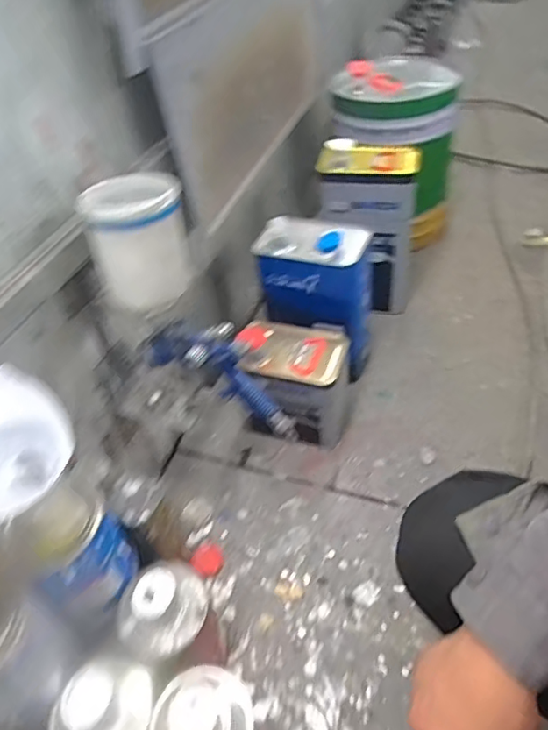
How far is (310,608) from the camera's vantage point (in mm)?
752

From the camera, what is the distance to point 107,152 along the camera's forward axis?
670 millimetres

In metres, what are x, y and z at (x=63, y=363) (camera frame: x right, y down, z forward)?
(-0.253, -0.002, 0.680)

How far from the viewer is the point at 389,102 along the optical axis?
118.2 centimetres

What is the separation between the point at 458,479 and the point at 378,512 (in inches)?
13.35

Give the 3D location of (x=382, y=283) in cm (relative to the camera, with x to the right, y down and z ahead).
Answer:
(21.9, -16.4, 114.0)

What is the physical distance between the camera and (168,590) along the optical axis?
1.997ft

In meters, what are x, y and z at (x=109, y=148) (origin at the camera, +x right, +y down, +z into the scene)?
(-0.195, -0.256, 0.669)

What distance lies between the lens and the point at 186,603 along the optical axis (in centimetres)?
61.8

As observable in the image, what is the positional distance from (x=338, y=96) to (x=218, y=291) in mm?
498

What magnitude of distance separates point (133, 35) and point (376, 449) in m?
0.67

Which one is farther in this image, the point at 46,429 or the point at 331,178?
the point at 331,178

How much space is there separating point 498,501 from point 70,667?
0.46 m

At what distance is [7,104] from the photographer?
546mm

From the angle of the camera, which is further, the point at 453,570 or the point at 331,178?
the point at 331,178

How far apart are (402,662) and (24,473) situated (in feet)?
1.64

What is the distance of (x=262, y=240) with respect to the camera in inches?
35.36

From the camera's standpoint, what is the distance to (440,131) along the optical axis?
1.25 m

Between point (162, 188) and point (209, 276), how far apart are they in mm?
484

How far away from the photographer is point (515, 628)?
1.193 feet

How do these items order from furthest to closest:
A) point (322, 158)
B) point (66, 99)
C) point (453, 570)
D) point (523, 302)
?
1. point (523, 302)
2. point (322, 158)
3. point (66, 99)
4. point (453, 570)

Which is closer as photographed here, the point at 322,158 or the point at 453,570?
the point at 453,570

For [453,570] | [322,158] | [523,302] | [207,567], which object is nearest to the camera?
[453,570]
